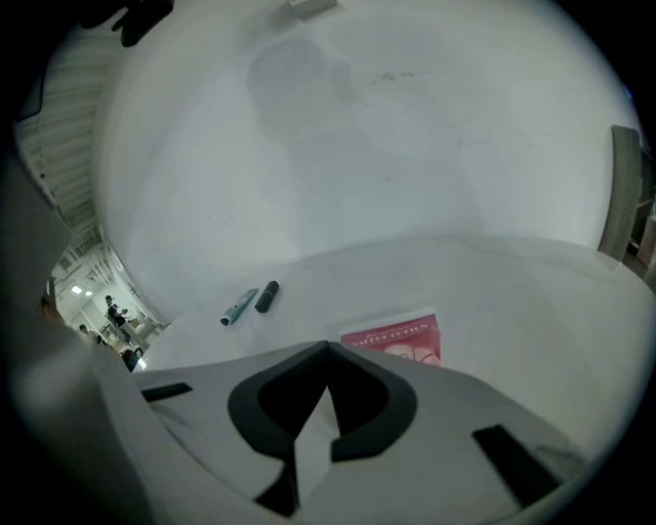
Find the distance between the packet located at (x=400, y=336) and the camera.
Looks like 12.3 cm.

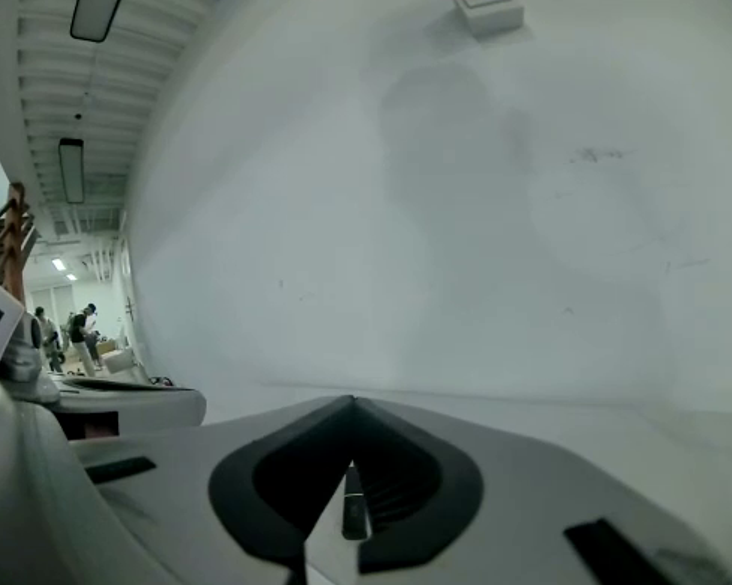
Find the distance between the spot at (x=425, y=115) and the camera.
Looks like 26.8 cm.

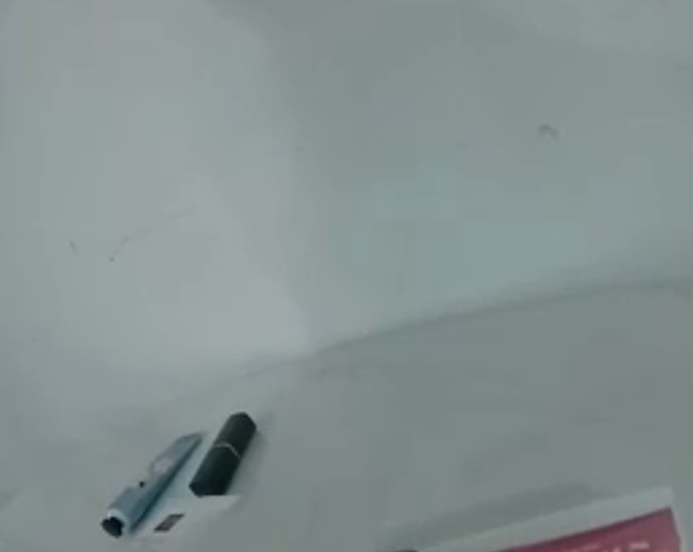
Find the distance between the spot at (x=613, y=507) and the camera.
Looks like 11.3 cm.

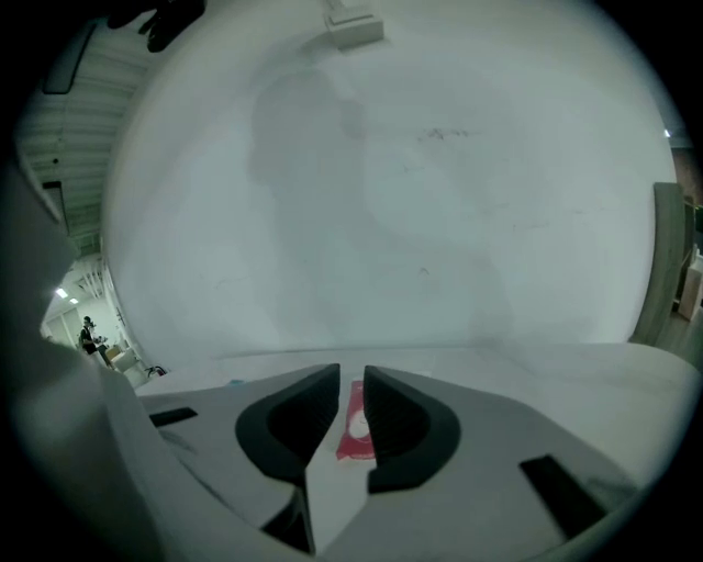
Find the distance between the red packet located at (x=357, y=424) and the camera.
Looks like 15.4 cm.

